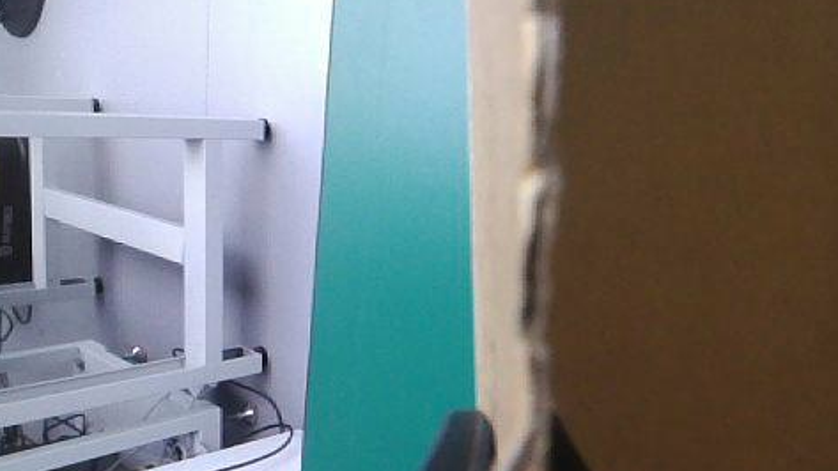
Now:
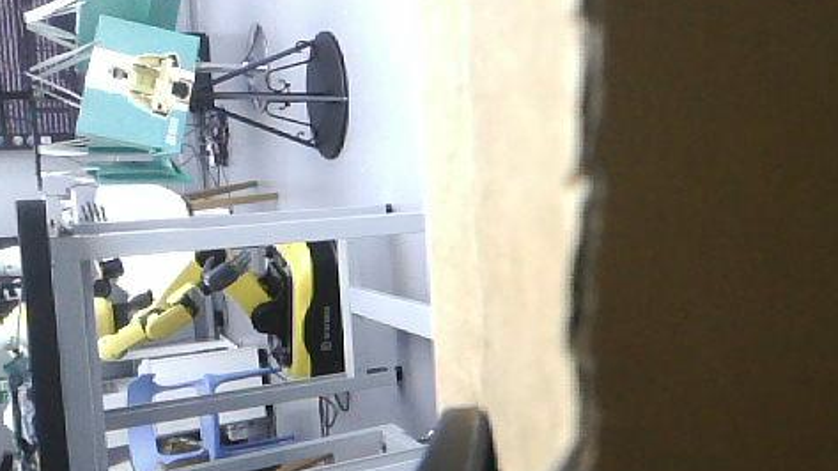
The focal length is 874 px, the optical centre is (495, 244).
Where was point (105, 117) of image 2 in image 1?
out of view
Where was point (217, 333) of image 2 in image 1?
out of view
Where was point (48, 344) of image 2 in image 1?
out of view
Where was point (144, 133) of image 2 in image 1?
out of view
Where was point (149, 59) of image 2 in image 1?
out of view
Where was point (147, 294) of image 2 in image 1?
out of view
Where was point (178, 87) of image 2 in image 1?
out of view
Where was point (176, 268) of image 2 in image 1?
out of view
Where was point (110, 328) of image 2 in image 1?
out of view
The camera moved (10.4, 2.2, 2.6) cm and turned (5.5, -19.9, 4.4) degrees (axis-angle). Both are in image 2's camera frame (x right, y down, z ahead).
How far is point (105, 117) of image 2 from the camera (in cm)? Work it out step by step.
Match in image 1: out of view, so can't triangulate
Depth by eye ≈ 303.2 cm
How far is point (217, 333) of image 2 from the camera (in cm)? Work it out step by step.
Match in image 1: out of view, so can't triangulate
Depth by eye ≈ 367.0 cm
